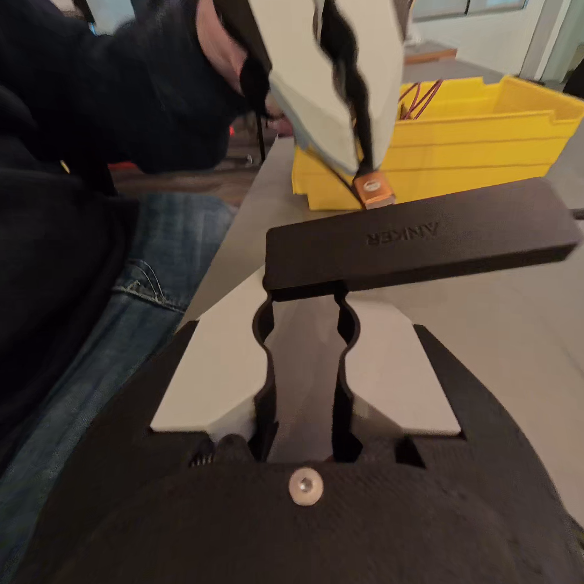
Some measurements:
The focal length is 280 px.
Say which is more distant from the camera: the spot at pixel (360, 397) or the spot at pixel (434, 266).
The spot at pixel (434, 266).
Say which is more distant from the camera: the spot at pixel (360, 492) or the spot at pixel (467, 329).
The spot at pixel (467, 329).
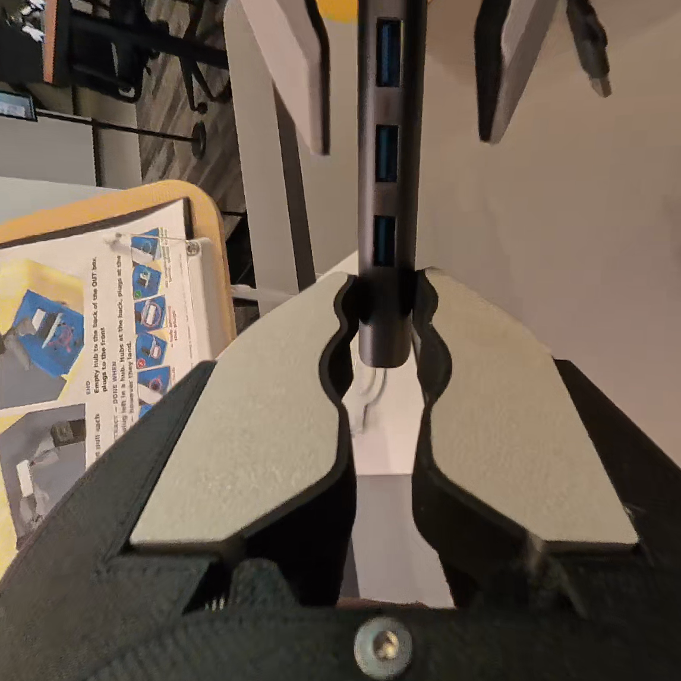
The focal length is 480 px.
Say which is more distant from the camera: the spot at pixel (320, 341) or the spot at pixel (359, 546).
The spot at pixel (359, 546).
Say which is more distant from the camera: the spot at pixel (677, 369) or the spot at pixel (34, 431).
The spot at pixel (34, 431).
